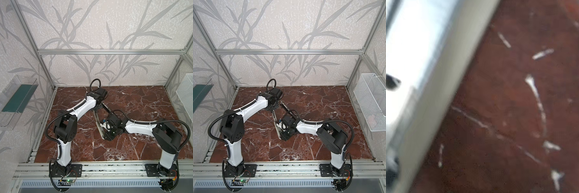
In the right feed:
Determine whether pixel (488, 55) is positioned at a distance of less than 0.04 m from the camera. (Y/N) N
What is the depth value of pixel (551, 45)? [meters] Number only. 0.097
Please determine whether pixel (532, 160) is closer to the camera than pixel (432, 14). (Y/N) N
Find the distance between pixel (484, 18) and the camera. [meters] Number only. 0.091
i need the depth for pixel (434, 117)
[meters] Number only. 0.096
